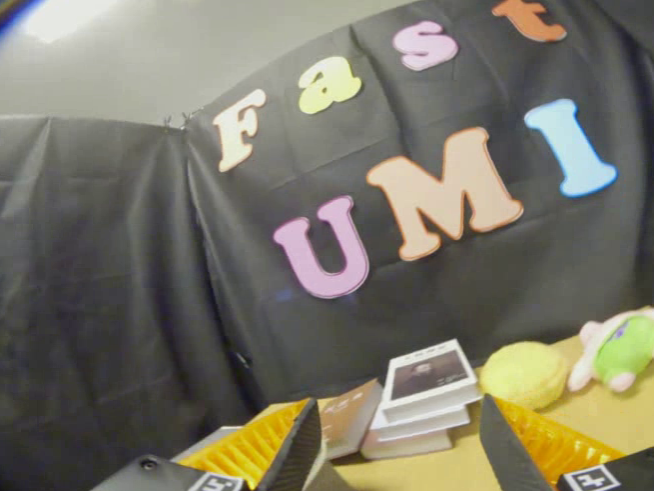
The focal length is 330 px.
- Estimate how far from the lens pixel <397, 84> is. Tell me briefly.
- The depth of pixel <397, 84> is 0.985 metres.
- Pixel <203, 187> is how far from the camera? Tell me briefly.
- The distance from the camera to pixel <203, 187> is 1.358 metres.
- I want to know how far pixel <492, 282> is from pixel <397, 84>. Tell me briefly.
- The vector from pixel <492, 282> to pixel <397, 84> has a length of 0.813 metres.
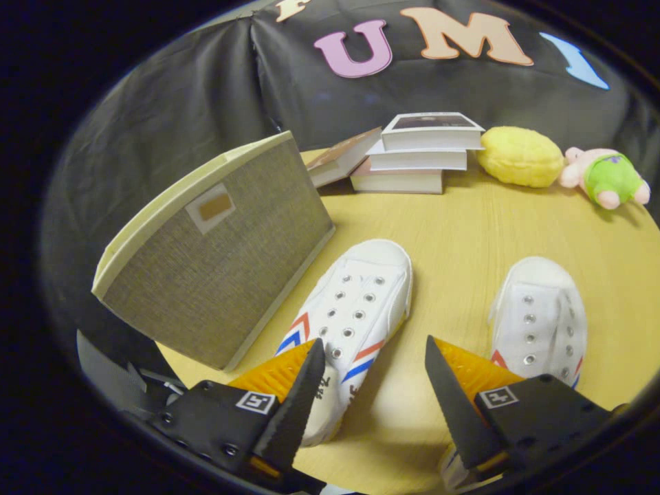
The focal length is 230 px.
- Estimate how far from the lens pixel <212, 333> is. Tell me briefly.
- The depth of pixel <212, 333> is 0.197 metres.
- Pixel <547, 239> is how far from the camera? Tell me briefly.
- The distance from the camera to pixel <547, 239> is 0.183 metres.
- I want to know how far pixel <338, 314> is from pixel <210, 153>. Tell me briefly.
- The vector from pixel <338, 314> to pixel <210, 153> has a length of 0.977 metres.
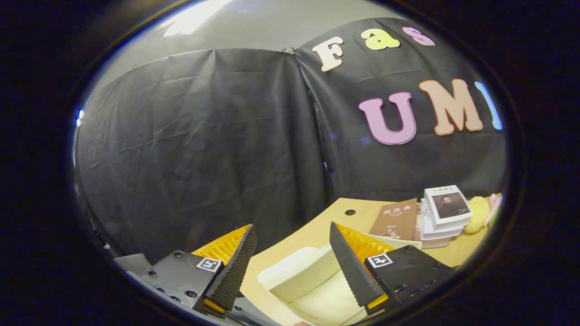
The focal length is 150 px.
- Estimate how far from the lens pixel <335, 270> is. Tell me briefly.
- The depth of pixel <335, 270> is 0.282 metres.
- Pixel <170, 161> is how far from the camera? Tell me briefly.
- The distance from the camera to pixel <170, 161> is 0.551 metres.
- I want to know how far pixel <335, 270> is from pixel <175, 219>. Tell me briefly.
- The vector from pixel <335, 270> to pixel <175, 219> has a length of 0.748 metres.
